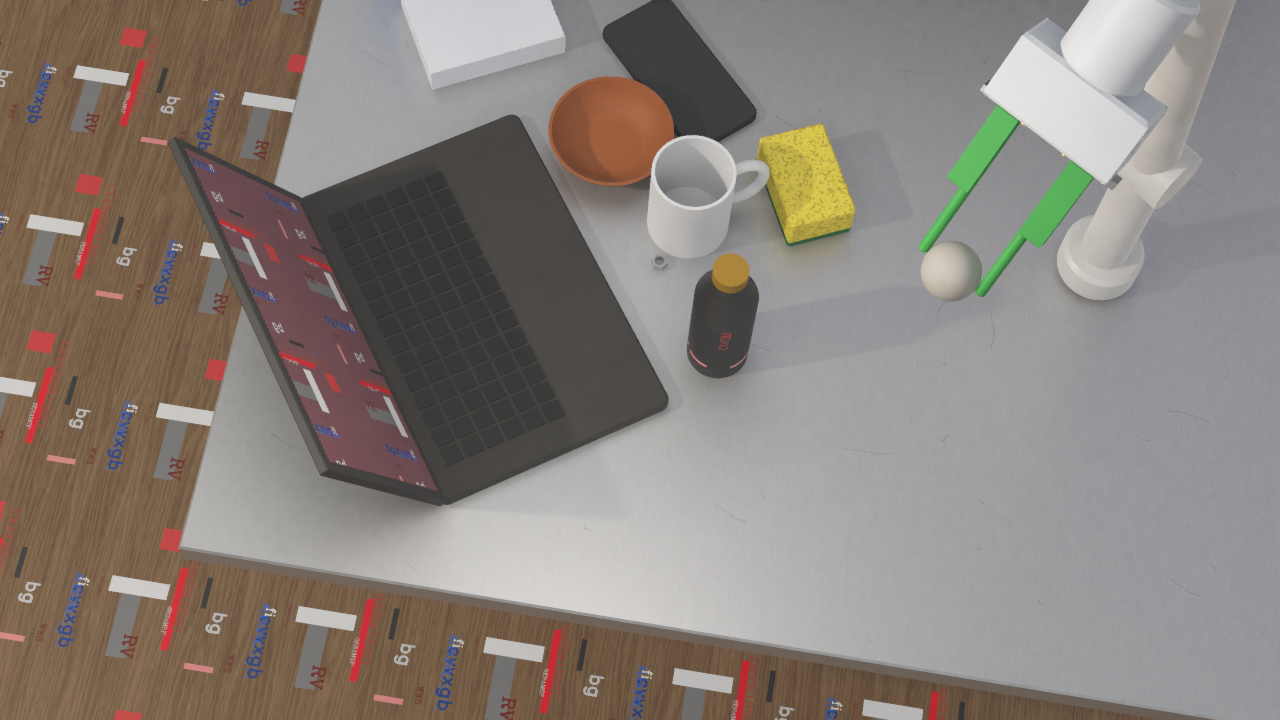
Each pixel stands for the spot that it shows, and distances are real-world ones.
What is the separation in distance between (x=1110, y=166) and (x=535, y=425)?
2.015 feet

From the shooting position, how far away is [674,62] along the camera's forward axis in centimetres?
198.5

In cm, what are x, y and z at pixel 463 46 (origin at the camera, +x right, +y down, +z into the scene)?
(-16.2, -28.8, 195.8)

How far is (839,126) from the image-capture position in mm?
1973

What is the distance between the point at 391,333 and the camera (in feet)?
6.089

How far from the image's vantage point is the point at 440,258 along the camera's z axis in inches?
74.35

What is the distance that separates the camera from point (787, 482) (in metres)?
1.828

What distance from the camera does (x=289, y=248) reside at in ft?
5.940

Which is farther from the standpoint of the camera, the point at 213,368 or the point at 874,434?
the point at 213,368

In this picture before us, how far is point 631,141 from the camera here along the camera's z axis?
1953 millimetres

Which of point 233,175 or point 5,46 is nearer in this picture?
point 233,175

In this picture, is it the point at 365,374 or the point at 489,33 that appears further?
the point at 489,33

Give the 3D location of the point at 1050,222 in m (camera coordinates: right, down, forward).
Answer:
(0.279, -0.093, 1.447)

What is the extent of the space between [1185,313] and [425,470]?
27.23 inches

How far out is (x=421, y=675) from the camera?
2430 mm

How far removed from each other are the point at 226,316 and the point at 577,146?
0.805 meters

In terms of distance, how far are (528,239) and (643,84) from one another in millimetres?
195
